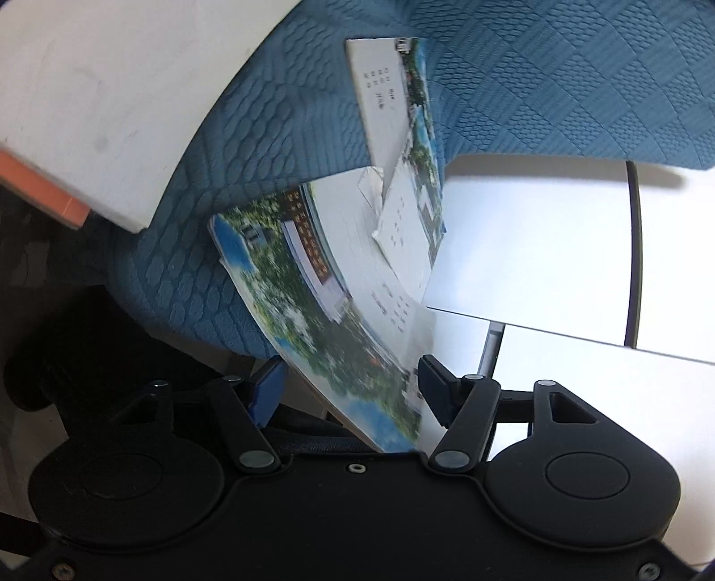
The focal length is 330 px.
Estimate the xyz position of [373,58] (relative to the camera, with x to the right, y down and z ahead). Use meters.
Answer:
(0.016, -0.205, 0.257)

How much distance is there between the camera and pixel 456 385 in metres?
0.11

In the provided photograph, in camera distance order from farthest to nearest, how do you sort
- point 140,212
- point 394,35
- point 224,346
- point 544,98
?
point 544,98, point 394,35, point 224,346, point 140,212

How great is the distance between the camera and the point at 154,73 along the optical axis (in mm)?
70

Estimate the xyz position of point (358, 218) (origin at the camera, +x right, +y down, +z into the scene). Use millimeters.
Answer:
(2, -51, 268)

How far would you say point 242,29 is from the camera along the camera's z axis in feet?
0.31

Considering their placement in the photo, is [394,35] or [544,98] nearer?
[394,35]

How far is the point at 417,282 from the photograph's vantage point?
42.6cm

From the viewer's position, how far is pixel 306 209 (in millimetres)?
211

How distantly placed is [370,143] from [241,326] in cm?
19.2

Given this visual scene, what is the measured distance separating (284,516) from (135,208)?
8.4cm

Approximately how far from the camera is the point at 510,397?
3.64 inches

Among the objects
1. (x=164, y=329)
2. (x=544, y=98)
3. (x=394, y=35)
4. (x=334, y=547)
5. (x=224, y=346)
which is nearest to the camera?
(x=334, y=547)

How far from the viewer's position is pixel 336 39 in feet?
0.68

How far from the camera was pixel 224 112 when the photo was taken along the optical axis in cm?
14.2

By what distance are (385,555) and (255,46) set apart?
15.4 cm

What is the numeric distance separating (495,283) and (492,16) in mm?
399

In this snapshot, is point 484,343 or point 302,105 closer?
point 302,105

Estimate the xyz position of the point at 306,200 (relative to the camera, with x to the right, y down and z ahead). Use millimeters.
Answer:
(-32, -53, 211)

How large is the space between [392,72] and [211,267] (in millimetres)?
272

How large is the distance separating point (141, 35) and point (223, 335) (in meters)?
0.15

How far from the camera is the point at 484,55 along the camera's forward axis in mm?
321

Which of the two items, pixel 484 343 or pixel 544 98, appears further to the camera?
pixel 484 343
